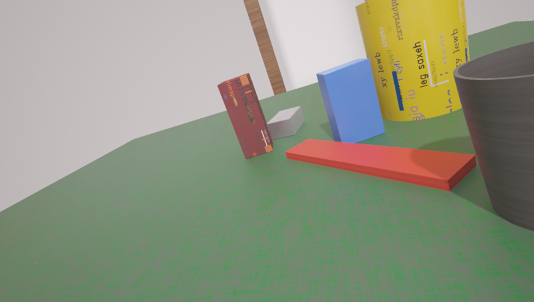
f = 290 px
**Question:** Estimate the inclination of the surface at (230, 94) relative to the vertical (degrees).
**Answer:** about 0°

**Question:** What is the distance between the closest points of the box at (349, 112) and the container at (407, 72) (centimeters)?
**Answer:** about 2.0 centimetres

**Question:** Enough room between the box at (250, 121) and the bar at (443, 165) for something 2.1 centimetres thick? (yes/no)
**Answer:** yes

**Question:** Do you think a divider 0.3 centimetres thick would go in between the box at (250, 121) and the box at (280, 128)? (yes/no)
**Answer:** yes

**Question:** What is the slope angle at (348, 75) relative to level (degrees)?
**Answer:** about 90°

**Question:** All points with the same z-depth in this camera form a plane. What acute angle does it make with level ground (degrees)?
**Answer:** about 72°

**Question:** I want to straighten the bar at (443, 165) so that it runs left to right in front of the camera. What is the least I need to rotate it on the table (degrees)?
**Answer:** about 56°

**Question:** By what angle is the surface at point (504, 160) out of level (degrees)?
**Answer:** about 82°

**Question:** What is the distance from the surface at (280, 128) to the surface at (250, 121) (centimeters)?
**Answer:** about 5.9 centimetres

